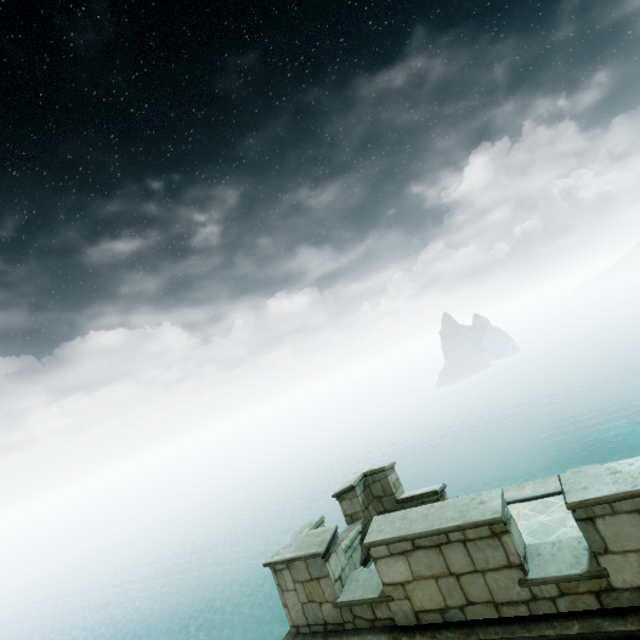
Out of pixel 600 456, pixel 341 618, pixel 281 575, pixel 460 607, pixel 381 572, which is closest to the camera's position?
pixel 460 607

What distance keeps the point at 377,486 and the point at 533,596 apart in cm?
486

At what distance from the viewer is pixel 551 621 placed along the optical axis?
4.94 m

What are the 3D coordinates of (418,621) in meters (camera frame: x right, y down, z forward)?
(1.47, 4.43, 5.92)

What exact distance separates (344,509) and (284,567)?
9.02ft

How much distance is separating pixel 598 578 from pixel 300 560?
435 centimetres

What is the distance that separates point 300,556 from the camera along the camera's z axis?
6.85 metres

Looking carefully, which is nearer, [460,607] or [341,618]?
[460,607]

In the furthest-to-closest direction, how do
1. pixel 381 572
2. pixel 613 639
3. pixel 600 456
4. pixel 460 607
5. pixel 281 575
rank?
pixel 600 456
pixel 281 575
pixel 381 572
pixel 460 607
pixel 613 639

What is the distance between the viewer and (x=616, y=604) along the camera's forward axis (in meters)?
4.70

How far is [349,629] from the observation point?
650 centimetres

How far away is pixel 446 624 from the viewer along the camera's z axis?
566 centimetres

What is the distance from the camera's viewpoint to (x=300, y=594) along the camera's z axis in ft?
22.8

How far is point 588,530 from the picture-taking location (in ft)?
15.7

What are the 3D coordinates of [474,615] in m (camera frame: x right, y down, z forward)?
(2.14, 4.06, 5.52)

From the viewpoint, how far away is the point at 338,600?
659 centimetres

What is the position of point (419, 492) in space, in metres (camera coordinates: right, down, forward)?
(2.41, 4.12, 9.43)

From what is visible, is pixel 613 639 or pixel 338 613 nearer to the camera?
pixel 613 639

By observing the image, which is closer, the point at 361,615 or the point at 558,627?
the point at 558,627

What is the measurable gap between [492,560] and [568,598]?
35.4 inches

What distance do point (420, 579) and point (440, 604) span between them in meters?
0.37

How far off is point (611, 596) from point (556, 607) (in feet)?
2.14

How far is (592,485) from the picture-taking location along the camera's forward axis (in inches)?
194
